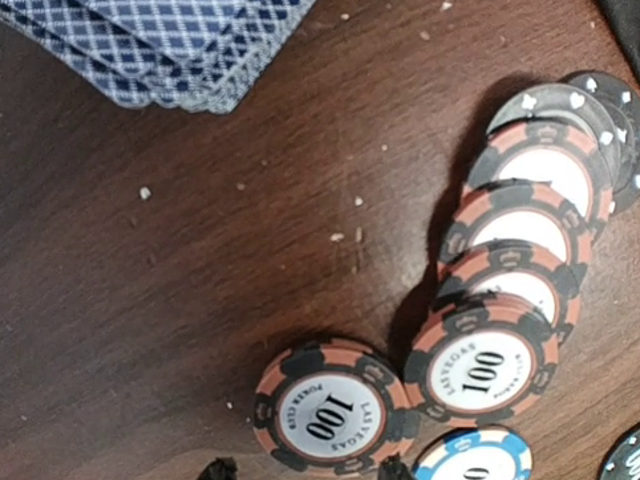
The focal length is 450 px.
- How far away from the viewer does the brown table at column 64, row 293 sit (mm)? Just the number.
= 110
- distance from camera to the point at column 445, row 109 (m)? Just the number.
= 0.100
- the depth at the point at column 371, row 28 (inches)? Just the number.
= 3.8
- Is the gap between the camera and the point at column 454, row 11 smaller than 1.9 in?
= nope
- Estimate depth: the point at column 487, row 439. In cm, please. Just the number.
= 11.6
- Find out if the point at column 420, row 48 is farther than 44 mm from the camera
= yep
